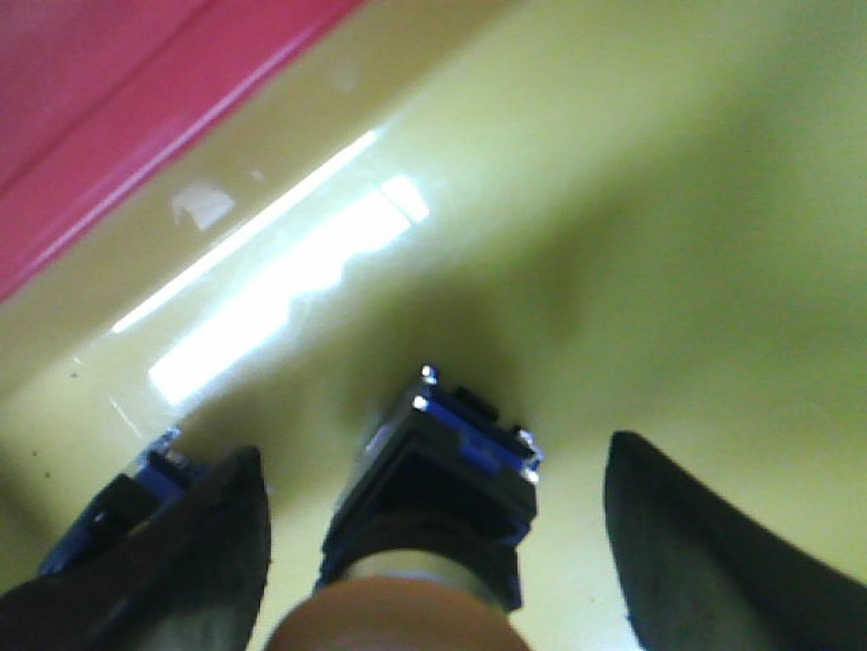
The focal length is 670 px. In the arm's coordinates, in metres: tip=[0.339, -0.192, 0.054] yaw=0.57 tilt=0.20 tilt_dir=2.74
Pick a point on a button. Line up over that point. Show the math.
Button: at (453, 468)
Spot straight below the gripper: (446, 493)
Gap right in the picture ≈ 0.002 m
Gap up in the picture ≈ 0.003 m
Picture right, in the arm's axes = (cos(yaw), sin(yaw)) = (cos(0.57), sin(0.57)) = (0.842, 0.540)
Picture up, in the arm's axes = (-sin(yaw), cos(yaw)) = (-0.540, 0.842)
Move = gap right × picture right + gap up × picture up = 0.002 × (0.842, 0.540) + 0.003 × (-0.540, 0.842) = (0.000, 0.004) m
New position = tip + move = (0.339, -0.192) + (0.000, 0.004) = (0.339, -0.188) m
Distance to move = √(0.000² + 0.004²) = 0.004 m
Lined up before the move (within 0.02 m)? 0.004 < 0.02, so yes
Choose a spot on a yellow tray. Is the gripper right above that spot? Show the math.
Yellow tray: at (650, 244)
Spot straight below the gripper: (446, 493)
Gap right in the picture ≈ 0.041 m
Gap up in the picture ≈ 0.038 m
Picture right, in the arm's axes = (cos(yaw), sin(yaw)) = (cos(0.57), sin(0.57)) = (0.842, 0.540)
Picture up, in the arm's axes = (-sin(yaw), cos(yaw)) = (-0.540, 0.842)
Move = gap right × picture right + gap up × picture up = 0.041 × (0.842, 0.540) + 0.038 × (-0.540, 0.842) = (0.014, 0.054) m
New position = tip + move = (0.339, -0.192) + (0.014, 0.054) = (0.353, -0.138) m
Distance to move = √(0.014² + 0.054²) = 0.056 m
Lined up (within 0.02 m)? 0.056 ≥ 0.02, so no
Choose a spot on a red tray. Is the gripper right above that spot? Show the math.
Red tray: at (95, 110)
Spot straight below the gripper: (446, 493)
Gap right in the picture ≈ -0.076 m
Gap up in the picture ≈ 0.069 m
Picture right, in the arm's axes = (cos(yaw), sin(yaw)) = (cos(0.57), sin(0.57)) = (0.842, 0.540)
Picture up, in the arm's axes = (-sin(yaw), cos(yaw)) = (-0.540, 0.842)
Move = gap right × picture right + gap up × picture up = -0.076 × (0.842, 0.540) + 0.069 × (-0.540, 0.842) = (-0.101, 0.017) m
New position = tip + move = (0.339, -0.192) + (-0.101, 0.017) = (0.238, -0.175) m
Distance to move = √((-0.101)² + 0.017²) = 0.102 m
Lined up (within 0.02 m)? 0.102 ≥ 0.02, so no
